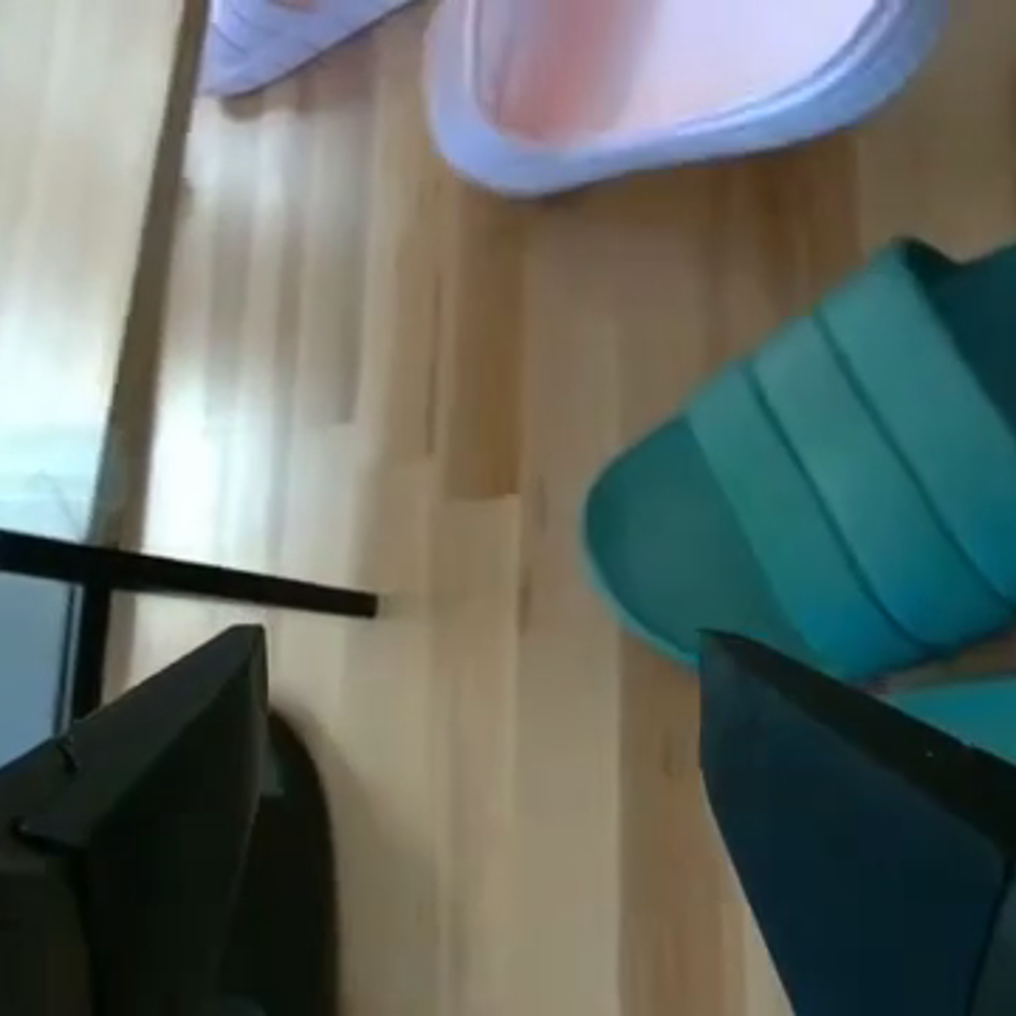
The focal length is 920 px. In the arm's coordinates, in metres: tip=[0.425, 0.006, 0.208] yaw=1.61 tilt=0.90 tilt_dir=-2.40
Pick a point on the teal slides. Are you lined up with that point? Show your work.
Teal slides: at (972, 484)
Where the gripper would land if lowered vertically: (912, 741)
Offset right in the picture: about 0.034 m
Offset up in the picture: about 0.057 m
Picture right, in the arm's axes = (cos(yaw), sin(yaw)) = (cos(1.61), sin(1.61)) = (-0.039, 0.999)
Picture up, in the arm's axes = (-sin(yaw), cos(yaw)) = (-0.999, -0.039)
Move = offset right * picture right + offset up * picture up = 0.034 * (-0.039, 0.999) + 0.057 * (-0.999, -0.039) = (-0.058, 0.032) m
Target = tip + move = (0.425, 0.006) + (-0.058, 0.032) = (0.367, 0.038) m
Distance to move = sqrt((-0.058)^2 + 0.032^2) = 0.066 m
Lined up (within 0.02 m)? 0.066 >= 0.02, so no
